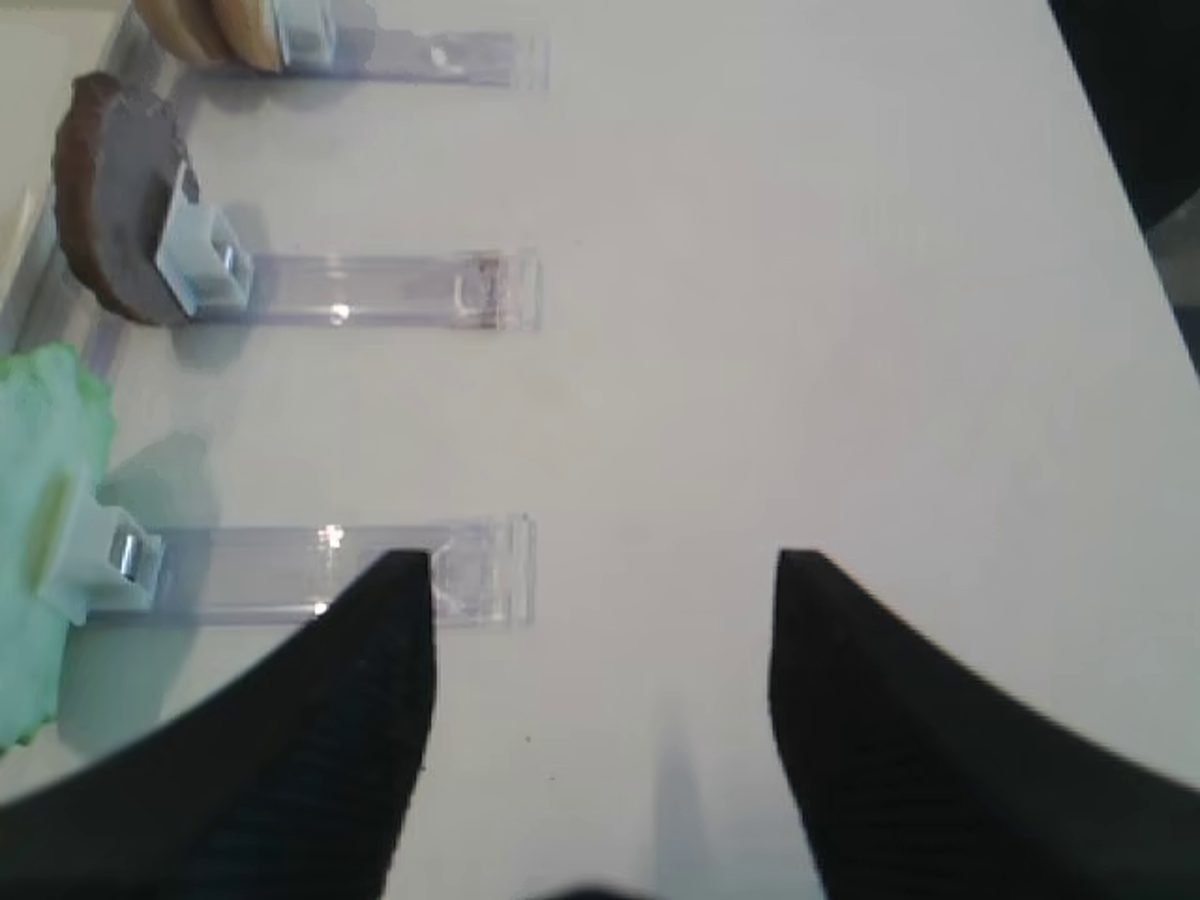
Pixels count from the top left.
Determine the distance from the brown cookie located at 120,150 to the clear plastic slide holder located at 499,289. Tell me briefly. Just about 14.6 cm.
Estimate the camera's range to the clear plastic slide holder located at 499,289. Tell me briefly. Estimated at 38.8 cm.
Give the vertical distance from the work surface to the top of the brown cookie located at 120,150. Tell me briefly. It reaches 9.5 cm.
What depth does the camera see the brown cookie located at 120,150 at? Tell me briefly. 31.4 cm or so.
